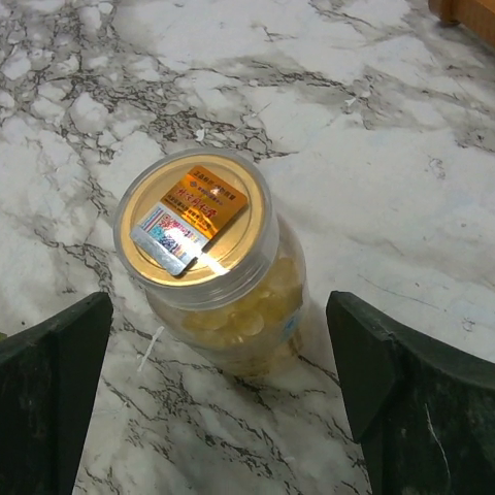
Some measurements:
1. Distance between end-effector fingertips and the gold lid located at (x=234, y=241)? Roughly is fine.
6 cm
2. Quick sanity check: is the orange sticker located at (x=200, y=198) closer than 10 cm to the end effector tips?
yes
